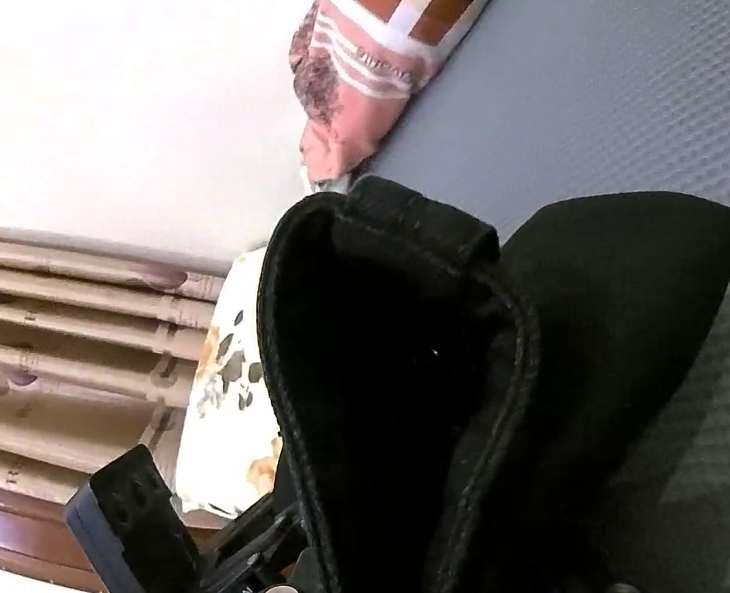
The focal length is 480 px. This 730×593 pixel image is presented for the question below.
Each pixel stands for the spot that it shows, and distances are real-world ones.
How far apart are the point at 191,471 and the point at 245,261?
0.509m

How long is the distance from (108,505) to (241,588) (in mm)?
90

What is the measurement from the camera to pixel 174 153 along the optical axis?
0.904 m

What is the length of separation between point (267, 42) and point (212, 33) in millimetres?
91

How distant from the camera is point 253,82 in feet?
2.393

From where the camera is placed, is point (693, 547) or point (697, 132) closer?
point (693, 547)

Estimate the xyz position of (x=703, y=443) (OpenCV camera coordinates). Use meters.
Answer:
(0.093, 0.038, 0.103)

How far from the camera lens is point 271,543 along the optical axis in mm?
207

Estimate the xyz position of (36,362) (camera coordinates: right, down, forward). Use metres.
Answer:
(-0.855, 0.120, 1.009)

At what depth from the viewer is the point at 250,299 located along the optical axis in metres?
1.053

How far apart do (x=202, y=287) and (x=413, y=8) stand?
1076 millimetres

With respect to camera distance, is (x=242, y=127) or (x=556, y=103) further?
(x=242, y=127)

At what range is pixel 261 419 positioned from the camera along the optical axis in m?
0.881

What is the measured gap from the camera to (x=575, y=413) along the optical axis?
78mm

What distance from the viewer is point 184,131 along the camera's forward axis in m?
0.846

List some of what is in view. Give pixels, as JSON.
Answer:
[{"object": "waistband", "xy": [402, 354]}]

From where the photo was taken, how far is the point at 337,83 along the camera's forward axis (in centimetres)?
51.1

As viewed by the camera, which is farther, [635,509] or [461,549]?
[635,509]
